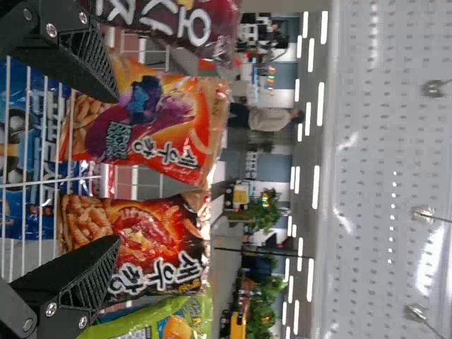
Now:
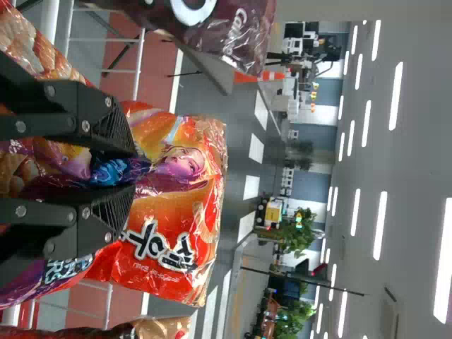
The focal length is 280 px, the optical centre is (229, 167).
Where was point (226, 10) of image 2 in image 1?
[214, 37]
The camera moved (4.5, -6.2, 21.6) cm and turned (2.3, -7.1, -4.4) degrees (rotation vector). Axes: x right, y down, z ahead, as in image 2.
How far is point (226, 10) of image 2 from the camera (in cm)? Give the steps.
In image 1: (214, 37)
Lens distortion: small
With the camera's turn undone = (214, 37) rotated by (-2.3, 7.1, 4.4) degrees = (258, 51)
Shift in y = 51 - 10 = 41 px
Pixels from centre = 51 - 167 = -116 px
Depth = (focal length · move down - pixels from centre · move ahead) / shift = (280 · (-6.2) - (-116) · 21.6) / 41 = (-1736 - (-2505.6)) / 41 = 769.6 / 41 = 18.8 cm
